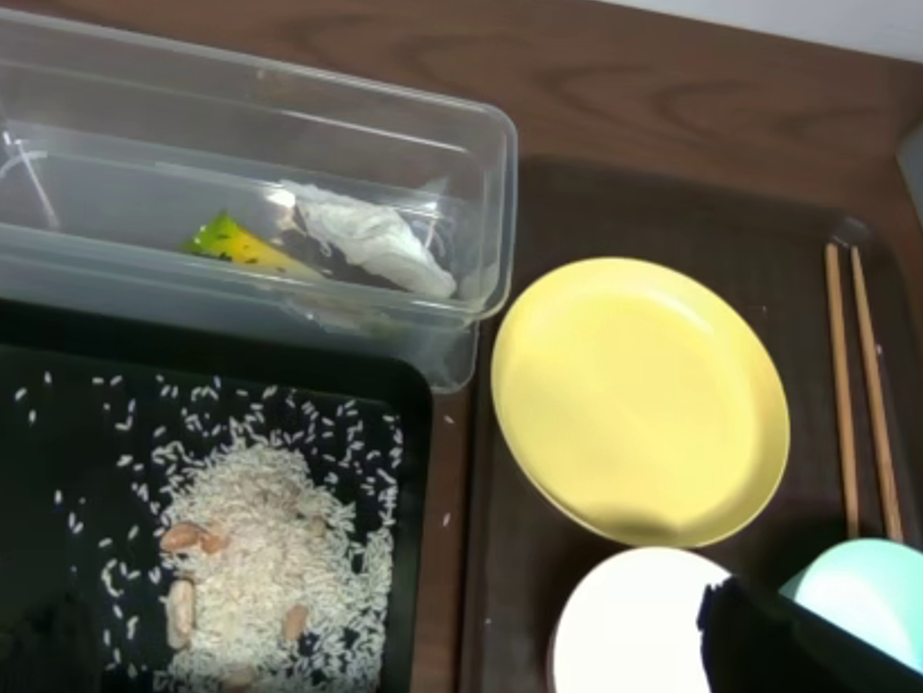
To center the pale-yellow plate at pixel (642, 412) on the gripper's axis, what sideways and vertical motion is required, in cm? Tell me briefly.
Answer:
Move the gripper 15.0 cm right and 15.2 cm down.
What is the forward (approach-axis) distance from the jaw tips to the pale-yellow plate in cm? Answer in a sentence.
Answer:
The pale-yellow plate lies ahead of the gripper tips, along the gripper axis, by 31.6 cm.
